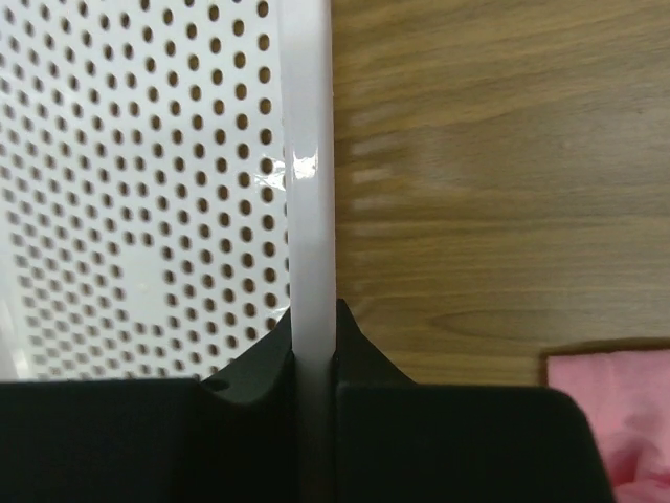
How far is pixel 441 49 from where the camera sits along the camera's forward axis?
148 millimetres

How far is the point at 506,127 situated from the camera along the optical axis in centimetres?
14.8

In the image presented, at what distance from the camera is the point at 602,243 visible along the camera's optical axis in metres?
0.15

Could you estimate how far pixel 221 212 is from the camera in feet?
0.60

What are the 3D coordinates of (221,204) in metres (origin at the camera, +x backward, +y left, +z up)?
(-0.182, 0.052, 0.023)

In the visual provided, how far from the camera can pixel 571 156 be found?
14.4cm

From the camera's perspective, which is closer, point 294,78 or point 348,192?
point 294,78

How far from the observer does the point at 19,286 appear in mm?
224

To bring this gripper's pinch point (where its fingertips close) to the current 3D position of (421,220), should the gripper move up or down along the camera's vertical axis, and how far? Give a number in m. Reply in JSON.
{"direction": "up", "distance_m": 0.031}

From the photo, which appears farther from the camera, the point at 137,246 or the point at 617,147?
the point at 137,246

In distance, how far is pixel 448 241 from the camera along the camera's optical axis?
0.16m

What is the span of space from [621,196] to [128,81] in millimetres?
206

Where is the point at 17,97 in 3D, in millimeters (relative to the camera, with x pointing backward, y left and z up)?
(-195, 154, 77)

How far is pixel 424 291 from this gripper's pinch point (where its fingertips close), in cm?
4.8

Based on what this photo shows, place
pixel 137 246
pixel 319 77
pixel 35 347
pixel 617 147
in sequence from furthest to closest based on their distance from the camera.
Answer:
1. pixel 35 347
2. pixel 137 246
3. pixel 617 147
4. pixel 319 77

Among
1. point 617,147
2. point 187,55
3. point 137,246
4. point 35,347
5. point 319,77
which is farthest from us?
point 35,347

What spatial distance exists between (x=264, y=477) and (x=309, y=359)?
1.33 inches

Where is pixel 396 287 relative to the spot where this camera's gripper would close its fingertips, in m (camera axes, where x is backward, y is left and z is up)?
(-0.026, -0.031, 0.003)

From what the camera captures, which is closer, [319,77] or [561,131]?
[319,77]

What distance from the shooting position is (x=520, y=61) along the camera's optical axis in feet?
0.46

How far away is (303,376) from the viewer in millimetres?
96

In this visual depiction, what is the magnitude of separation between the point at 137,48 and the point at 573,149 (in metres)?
0.18

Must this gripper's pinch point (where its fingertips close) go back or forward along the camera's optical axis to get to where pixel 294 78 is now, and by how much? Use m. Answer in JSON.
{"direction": "back", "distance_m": 0.066}

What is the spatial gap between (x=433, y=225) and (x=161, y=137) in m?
0.12

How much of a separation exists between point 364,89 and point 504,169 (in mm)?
61

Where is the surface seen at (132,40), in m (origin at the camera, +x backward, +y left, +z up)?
(-0.174, 0.088, 0.093)

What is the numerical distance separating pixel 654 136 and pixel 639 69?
0.02m
